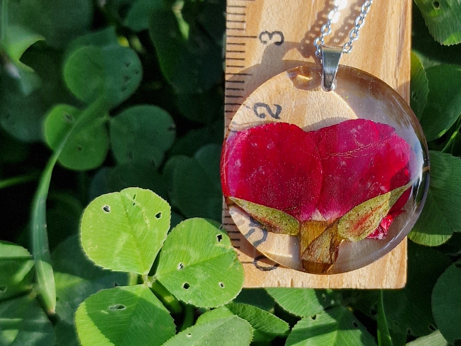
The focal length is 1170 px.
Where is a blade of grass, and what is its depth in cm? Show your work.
Location: (40, 206)
Opposite edges: (46, 311), (98, 97)
Span in pixels = sqrt((98 - 46)**2 + (311 - 97)**2) = 220 px
Real span ~ 3.1 cm
Depth = focal length * real span / span in pixels = 1170 * 3.1 / 220 = 16.5 cm
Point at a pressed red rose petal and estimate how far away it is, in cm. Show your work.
Location: (360, 167)
Opposite edges: (338, 219), (375, 122)
Span in pixels = sqrt((375 - 338)**2 + (219 - 122)**2) = 104 px
Real span ~ 1.4 cm
Depth = focal length * real span / span in pixels = 1170 * 1.4 / 104 = 15.8 cm
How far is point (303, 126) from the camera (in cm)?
15.8
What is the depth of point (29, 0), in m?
0.174
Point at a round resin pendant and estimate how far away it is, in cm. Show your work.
Location: (324, 170)
Opposite edges: (222, 152), (427, 187)
Span in pixels = sqrt((427 - 222)**2 + (187 - 152)**2) = 208 px
Real span ~ 2.8 cm
Depth = focal length * real span / span in pixels = 1170 * 2.8 / 208 = 15.8 cm
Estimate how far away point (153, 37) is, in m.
0.171
